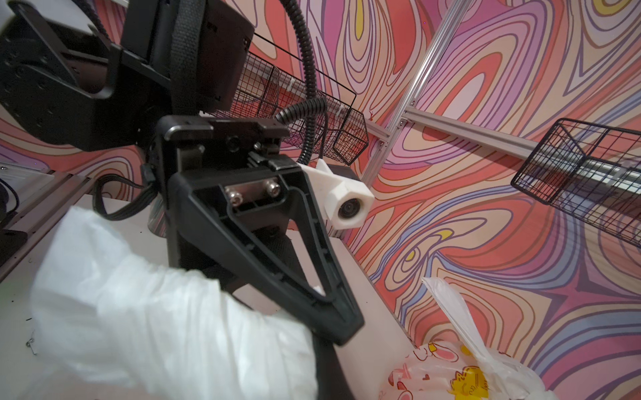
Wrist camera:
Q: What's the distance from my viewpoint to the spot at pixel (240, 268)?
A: Maybe 8.8 centimetres.
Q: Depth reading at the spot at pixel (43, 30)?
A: That's 13.3 centimetres.
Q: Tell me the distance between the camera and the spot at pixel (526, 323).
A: Around 41.3 centimetres.
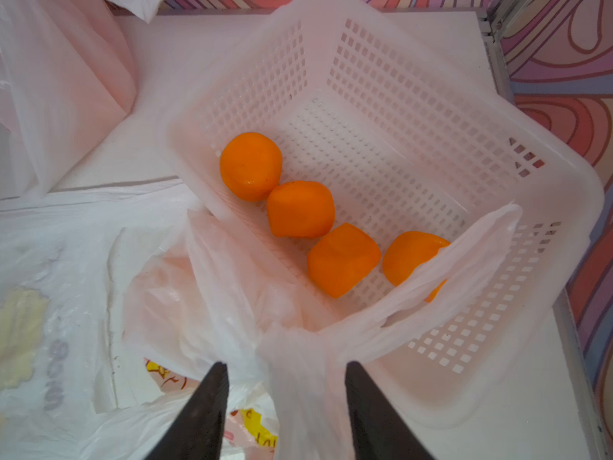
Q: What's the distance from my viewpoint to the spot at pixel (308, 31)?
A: Maybe 30.9 centimetres.
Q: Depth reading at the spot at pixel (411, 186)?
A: That's 35.3 centimetres.
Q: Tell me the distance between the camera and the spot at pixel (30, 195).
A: Around 31.5 centimetres.
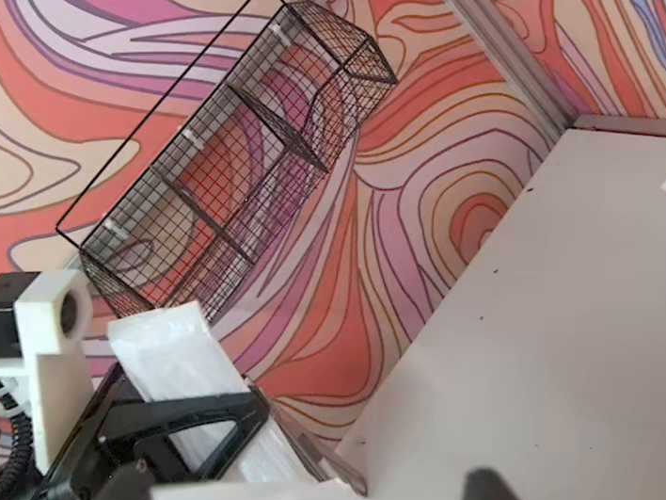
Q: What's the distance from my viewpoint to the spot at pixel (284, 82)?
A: Maybe 75.8 centimetres.
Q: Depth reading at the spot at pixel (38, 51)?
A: That's 65.3 centimetres.
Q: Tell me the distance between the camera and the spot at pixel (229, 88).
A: Around 71.4 centimetres.
